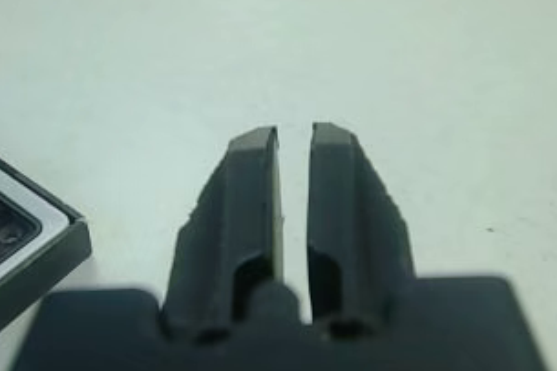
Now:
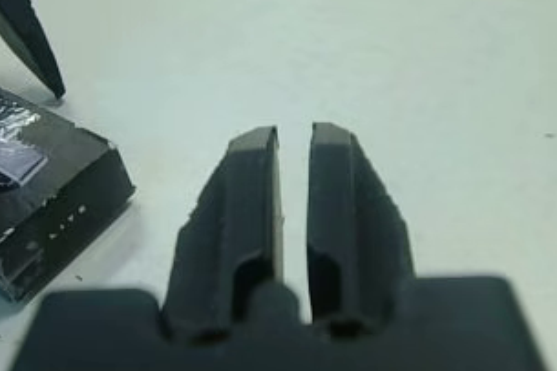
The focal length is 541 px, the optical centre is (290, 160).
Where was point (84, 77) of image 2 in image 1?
[51, 112]
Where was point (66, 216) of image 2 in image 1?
[31, 270]
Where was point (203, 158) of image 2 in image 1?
[162, 211]
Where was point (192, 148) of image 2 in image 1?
[152, 200]
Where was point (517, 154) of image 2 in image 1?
[452, 240]
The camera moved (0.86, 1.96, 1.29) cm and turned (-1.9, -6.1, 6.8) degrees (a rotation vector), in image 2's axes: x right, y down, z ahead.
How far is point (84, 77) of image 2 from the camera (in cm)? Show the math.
Match in image 1: (51, 112)
Lens distortion: small
With the camera's turn undone = (51, 112) rotated by (1.9, 6.1, -6.8) degrees = (112, 120)
Disparity in y = 120 - 77 = 43 px
Pixels from centre = 120 - 160 = -40 px
Depth = (focal length × move down - pixels from centre × move ahead) / disparity = (541 × 1.96 - (-40) × 1.29) / 43 = (1060.36 - (-51.6)) / 43 = 1111.96 / 43 = 25.9 cm
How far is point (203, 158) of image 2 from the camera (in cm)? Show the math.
Match in image 1: (162, 211)
Lens distortion: small
With the camera's turn undone = (162, 211) rotated by (1.9, 6.1, -6.8) degrees = (227, 203)
Disparity in y = 203 - 158 = 45 px
Pixels from centre = 203 - 160 = 43 px
Depth = (focal length × move down - pixels from centre × move ahead) / disparity = (541 × 1.96 - 43 × 1.29) / 45 = (1060.36 - 55.47) / 45 = 1004.89 / 45 = 22.3 cm
